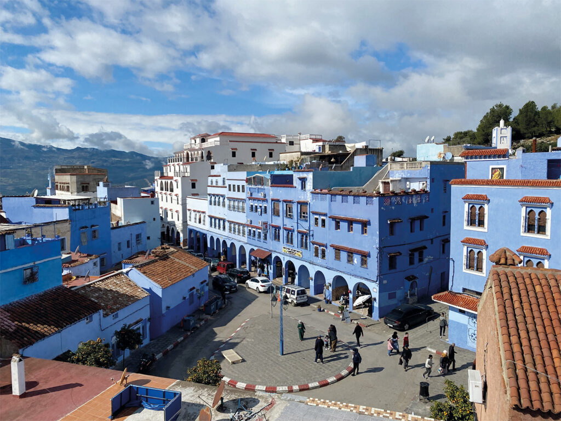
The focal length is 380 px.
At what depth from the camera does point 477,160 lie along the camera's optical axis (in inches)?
935

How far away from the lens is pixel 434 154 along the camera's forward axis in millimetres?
39969

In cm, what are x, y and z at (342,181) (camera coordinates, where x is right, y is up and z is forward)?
(584, 270, 3594)

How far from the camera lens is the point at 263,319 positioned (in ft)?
92.5

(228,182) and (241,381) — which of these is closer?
(241,381)

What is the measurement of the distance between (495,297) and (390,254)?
19.3 meters

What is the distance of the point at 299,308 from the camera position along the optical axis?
31031 mm

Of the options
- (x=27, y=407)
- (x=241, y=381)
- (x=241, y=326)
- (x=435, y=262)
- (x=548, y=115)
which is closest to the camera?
(x=27, y=407)

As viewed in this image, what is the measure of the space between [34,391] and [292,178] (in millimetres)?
28447

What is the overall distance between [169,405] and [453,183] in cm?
2005

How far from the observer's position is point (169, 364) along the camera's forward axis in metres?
21.7

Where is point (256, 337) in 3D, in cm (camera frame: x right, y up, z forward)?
(-157, -822, 2470)

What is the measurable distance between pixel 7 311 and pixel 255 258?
2809 centimetres

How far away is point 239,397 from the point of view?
40.2ft

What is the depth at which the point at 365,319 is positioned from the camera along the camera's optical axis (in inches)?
1104

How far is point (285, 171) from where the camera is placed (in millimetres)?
38656

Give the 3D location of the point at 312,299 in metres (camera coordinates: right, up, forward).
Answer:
(2.77, -7.70, 33.09)

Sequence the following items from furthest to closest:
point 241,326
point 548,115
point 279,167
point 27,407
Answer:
point 548,115 → point 279,167 → point 241,326 → point 27,407

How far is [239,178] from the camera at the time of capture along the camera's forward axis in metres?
44.7

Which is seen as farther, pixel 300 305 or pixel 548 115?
pixel 548 115

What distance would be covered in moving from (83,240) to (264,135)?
135 feet

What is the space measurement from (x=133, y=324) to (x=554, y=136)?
66291mm

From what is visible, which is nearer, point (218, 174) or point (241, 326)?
point (241, 326)
